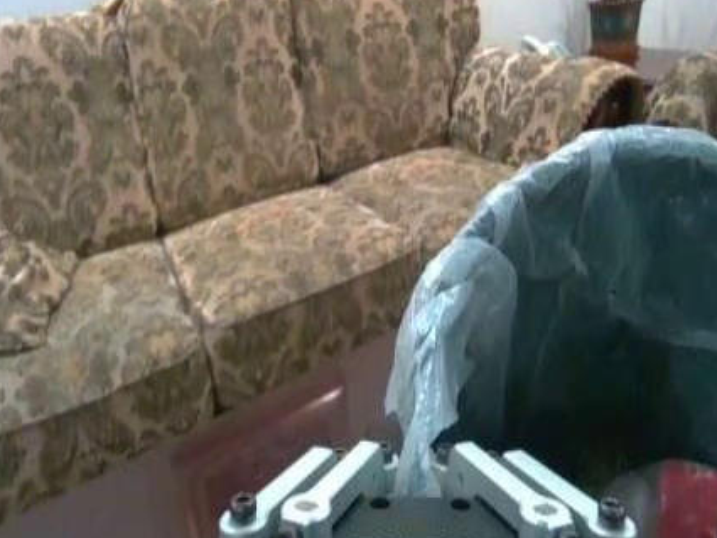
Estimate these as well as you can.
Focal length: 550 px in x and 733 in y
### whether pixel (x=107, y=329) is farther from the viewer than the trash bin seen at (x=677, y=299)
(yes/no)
Yes.

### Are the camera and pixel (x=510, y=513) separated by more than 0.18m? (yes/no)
No.

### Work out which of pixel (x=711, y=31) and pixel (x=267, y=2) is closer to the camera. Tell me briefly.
Pixel (x=267, y=2) is nearer the lens.

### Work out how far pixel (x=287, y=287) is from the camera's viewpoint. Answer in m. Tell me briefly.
Roughly 1.31m from the viewpoint.

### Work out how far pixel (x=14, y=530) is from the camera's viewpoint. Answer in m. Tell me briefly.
0.75m, roughly.

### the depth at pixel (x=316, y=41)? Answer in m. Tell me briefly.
The camera is 1.87m from pixel (x=316, y=41).

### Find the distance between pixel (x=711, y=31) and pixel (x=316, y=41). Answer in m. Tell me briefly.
Just about 2.45m.

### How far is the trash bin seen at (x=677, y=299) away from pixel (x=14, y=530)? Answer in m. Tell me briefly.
roughly 0.82m

